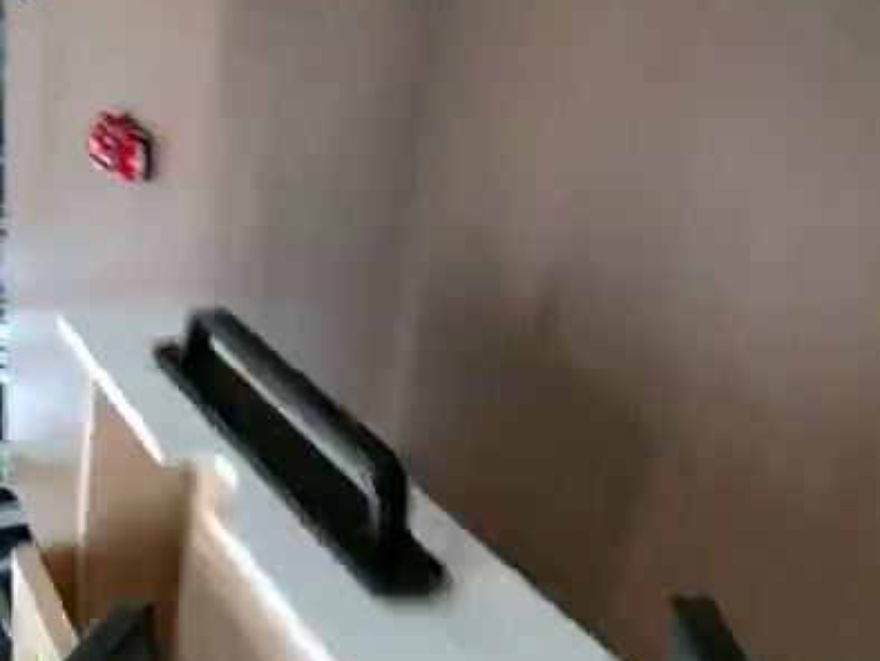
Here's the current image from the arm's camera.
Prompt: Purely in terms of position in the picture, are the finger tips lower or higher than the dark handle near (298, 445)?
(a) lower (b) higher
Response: a

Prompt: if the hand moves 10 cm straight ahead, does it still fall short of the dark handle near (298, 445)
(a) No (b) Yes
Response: b

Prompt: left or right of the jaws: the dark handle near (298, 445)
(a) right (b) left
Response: b

